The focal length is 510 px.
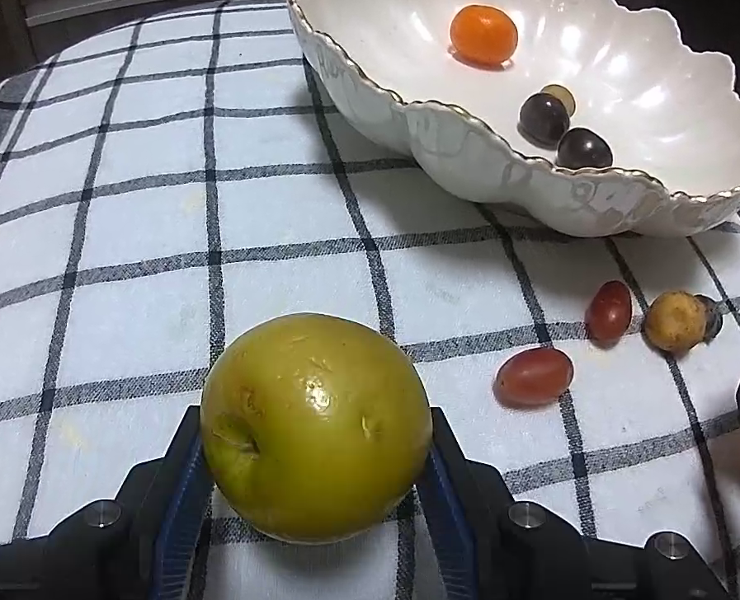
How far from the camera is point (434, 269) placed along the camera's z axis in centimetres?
20.4

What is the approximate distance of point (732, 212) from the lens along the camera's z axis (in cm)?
16.9

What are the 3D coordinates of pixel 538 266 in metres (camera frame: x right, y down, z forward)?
(0.073, -0.014, 0.211)

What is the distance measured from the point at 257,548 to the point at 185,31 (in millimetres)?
342

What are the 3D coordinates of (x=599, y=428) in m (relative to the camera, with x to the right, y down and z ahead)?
(0.084, 0.046, 0.166)

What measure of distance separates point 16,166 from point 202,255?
0.132 metres

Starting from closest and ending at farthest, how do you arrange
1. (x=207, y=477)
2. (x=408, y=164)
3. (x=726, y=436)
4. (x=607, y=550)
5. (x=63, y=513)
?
(x=607, y=550) < (x=207, y=477) < (x=63, y=513) < (x=726, y=436) < (x=408, y=164)

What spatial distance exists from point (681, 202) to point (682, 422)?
84mm

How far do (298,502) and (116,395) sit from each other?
0.336 feet

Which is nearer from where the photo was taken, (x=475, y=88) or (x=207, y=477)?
(x=207, y=477)

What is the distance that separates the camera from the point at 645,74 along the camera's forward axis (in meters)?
0.295

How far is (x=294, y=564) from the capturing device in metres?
0.129

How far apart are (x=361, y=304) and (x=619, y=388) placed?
10.6 centimetres

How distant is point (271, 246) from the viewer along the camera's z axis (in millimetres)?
201

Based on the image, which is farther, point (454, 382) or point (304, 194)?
point (304, 194)

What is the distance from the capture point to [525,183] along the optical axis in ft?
0.555

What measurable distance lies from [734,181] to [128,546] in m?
0.280

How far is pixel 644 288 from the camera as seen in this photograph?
0.211 m

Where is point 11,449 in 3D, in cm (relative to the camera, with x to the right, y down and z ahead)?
(-11.8, 5.1, 13.3)

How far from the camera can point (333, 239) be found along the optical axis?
8.15 inches

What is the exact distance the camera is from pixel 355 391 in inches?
3.36

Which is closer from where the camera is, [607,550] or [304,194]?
[607,550]

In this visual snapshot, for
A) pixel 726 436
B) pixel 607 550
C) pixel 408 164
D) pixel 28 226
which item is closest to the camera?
pixel 607 550
